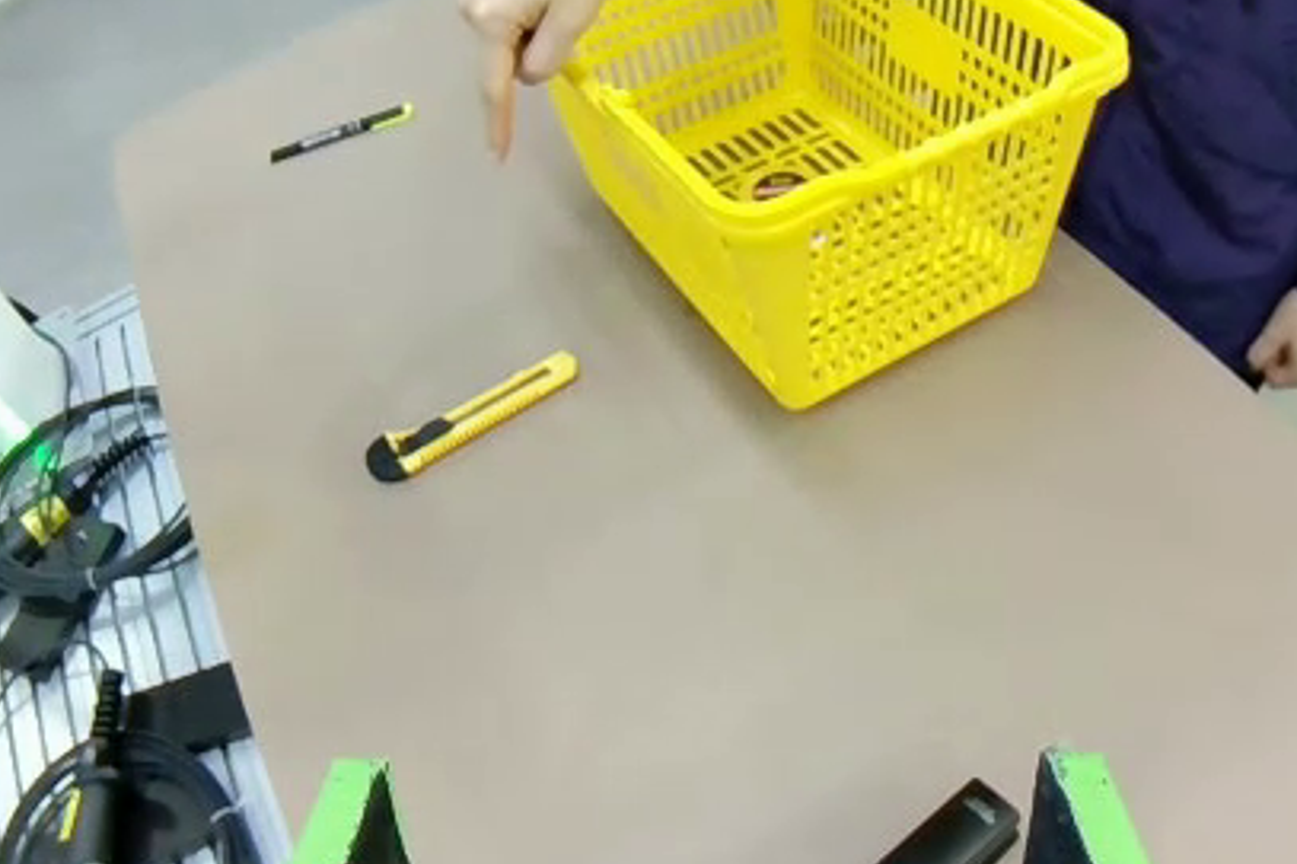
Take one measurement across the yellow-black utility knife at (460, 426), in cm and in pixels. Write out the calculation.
Actual size ≈ 14.5 cm
Edge pixels: (367, 470), (578, 371)
Size in pixels = sqrt((578 - 367)^2 + (470 - 371)^2) = 233 px
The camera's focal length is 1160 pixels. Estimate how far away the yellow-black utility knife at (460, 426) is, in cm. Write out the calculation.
Depth = focal length * actual size / size in pixels = 1160 * 14.5 / 233 = 72.2 cm
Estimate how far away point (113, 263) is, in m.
2.369
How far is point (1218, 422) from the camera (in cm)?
63.6
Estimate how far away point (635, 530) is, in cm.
64.9
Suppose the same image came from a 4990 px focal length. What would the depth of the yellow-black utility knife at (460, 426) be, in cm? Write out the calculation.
Depth = focal length * actual size / size in pixels = 4990 * 14.5 / 233 = 310.5 cm
